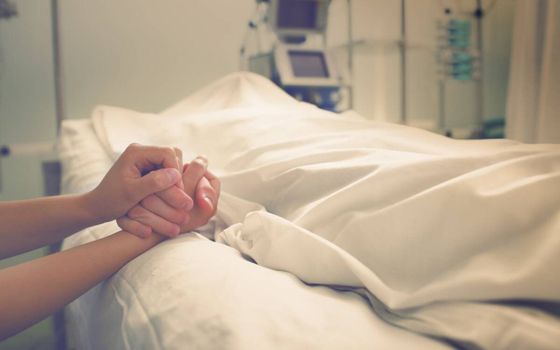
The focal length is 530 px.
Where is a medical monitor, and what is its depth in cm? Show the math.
Position in the image: (304, 66)
Edge pixels: (274, 58), (338, 75)
Apparent size = sqrt((338 - 274)**2 + (75 - 58)**2) = 66 px
Physical size ~ 30.0 cm
Depth = focal length * physical size / apparent size = 530 * 30.0 / 66 = 240.9 cm
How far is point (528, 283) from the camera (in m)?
0.600
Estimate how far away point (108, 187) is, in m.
0.922
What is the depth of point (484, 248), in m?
0.644
